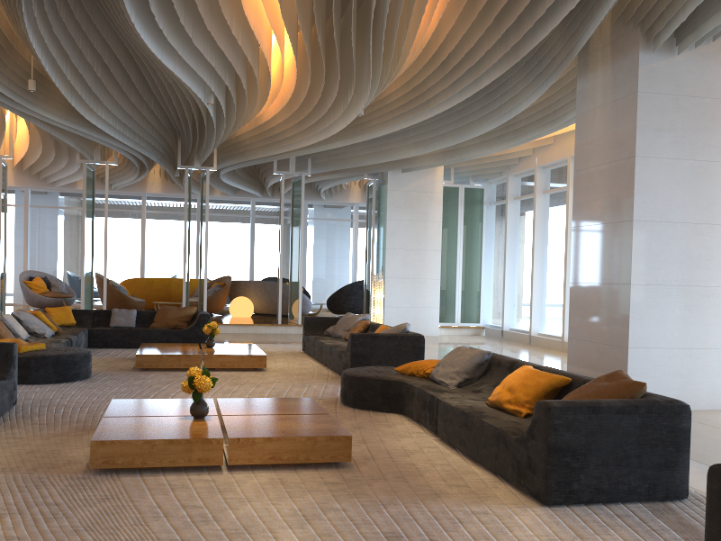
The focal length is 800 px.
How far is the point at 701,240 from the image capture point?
7967 mm

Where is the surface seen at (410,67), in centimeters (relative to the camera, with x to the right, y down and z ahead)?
(66, -270, 1078)

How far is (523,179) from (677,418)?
1269cm

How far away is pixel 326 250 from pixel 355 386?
17353 mm

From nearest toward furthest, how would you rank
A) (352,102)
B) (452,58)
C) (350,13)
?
1. (452,58)
2. (350,13)
3. (352,102)

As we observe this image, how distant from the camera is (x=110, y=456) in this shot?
4.77 metres

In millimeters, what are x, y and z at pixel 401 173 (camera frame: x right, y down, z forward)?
(890, -2083, 17227)

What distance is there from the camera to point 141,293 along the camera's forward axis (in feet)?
66.7

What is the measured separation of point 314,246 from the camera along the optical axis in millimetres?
24589

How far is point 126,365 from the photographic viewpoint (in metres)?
10.4

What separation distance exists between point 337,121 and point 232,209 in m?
12.0

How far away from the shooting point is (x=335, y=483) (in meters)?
4.71

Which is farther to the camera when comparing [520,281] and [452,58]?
[520,281]

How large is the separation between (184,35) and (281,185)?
897cm

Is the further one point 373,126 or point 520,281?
point 520,281

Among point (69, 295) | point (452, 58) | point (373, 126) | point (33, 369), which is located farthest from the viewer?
point (69, 295)

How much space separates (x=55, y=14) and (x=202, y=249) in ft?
29.8

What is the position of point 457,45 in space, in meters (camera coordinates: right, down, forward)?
(1.12, -2.59, 9.29)

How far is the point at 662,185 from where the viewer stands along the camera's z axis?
7863 mm

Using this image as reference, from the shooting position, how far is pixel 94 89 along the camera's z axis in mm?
11036

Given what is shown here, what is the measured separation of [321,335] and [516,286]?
5.90 metres

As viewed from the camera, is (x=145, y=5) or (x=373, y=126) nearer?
(x=145, y=5)

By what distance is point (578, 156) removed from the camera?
8925 mm
